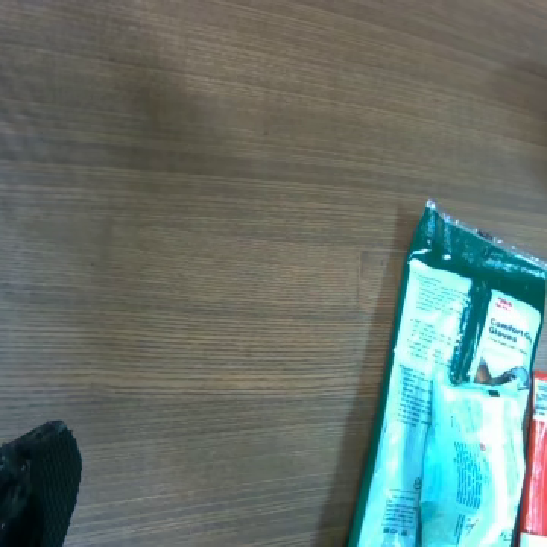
A hand sweeping in sideways from the right side of the frame would come level with which one first, the packet at [447, 435] or the barcode at [541, 386]? Answer: the barcode
To crop this photo so the barcode at [541, 386] stays in but the packet at [447, 435] is cut off, which side should I trim from, right or left? Answer: left
